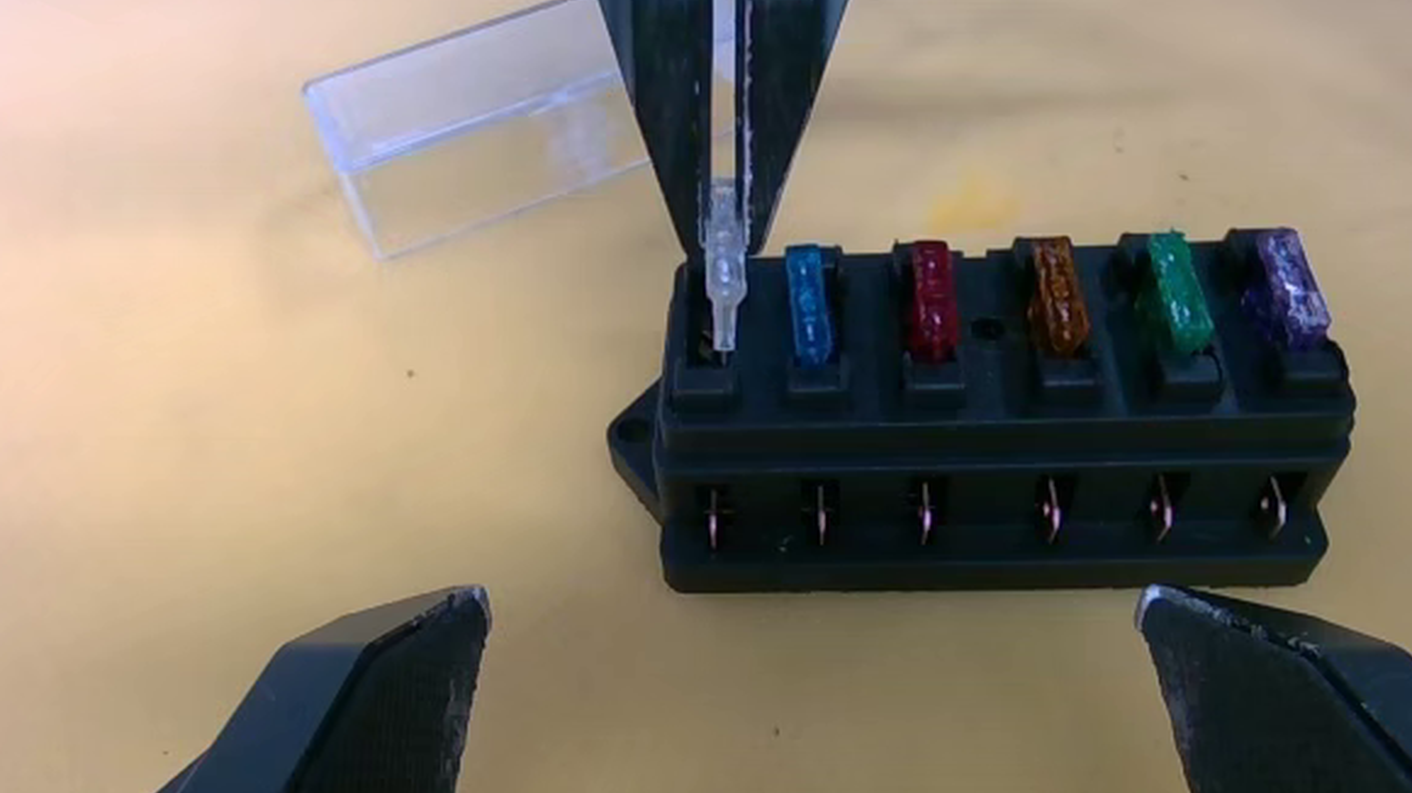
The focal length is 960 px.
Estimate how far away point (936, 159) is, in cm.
19.8
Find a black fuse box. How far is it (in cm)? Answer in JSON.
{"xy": [1011, 465], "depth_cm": 13.4}
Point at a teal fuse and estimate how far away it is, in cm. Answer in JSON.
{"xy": [807, 266], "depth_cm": 13.7}
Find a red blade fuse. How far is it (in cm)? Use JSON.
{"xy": [1055, 312], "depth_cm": 13.4}
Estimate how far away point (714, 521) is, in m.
0.140
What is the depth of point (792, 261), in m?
0.138
